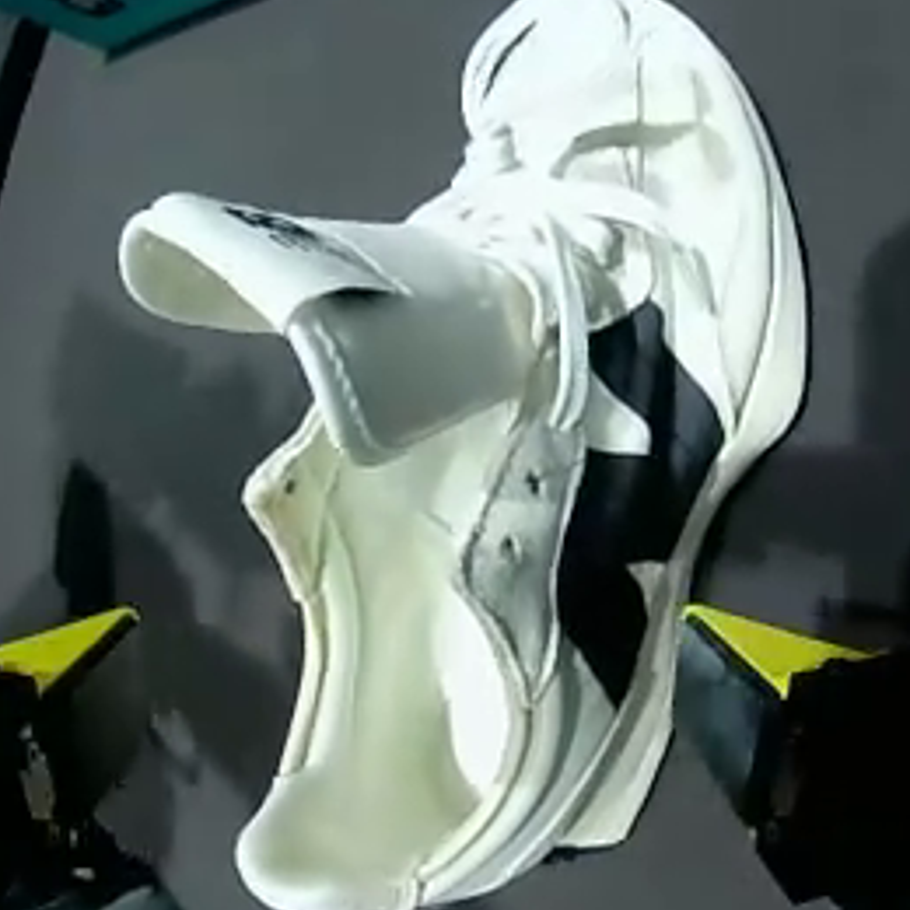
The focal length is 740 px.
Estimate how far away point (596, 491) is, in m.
0.161
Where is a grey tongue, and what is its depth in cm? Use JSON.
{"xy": [407, 330], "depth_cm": 11.9}
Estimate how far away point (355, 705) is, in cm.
19.1
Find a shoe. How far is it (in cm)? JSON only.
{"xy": [554, 358], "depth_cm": 15.5}
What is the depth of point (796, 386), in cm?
19.5
